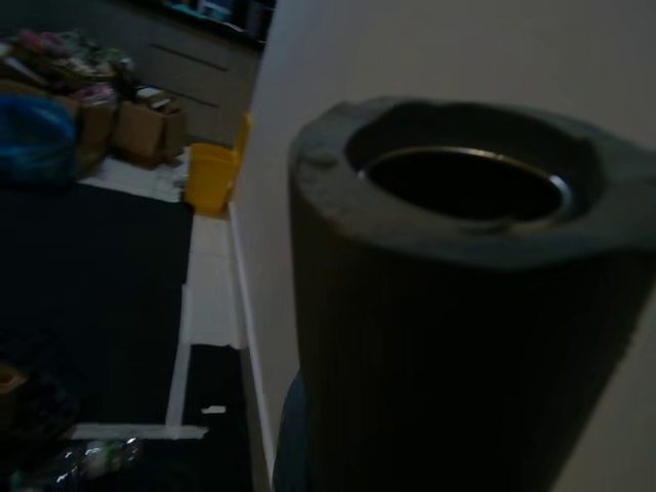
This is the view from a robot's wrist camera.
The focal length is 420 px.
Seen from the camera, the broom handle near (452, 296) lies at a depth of 8.0 centimetres.
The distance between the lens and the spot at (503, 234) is 9.3 centimetres.
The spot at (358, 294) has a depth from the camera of 8.1 centimetres.
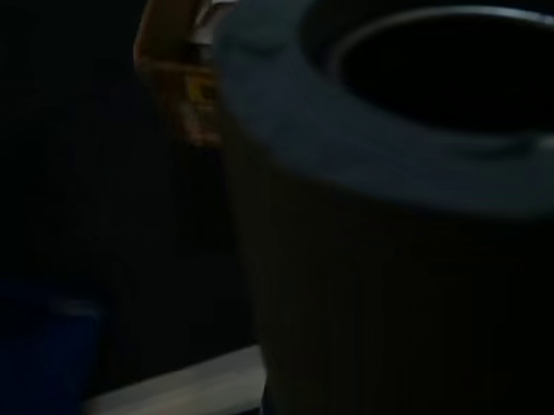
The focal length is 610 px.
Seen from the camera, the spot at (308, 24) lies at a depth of 8.0 centimetres.
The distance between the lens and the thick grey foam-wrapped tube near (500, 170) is 5.7 centimetres.
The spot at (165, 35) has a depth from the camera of 61.8 centimetres.
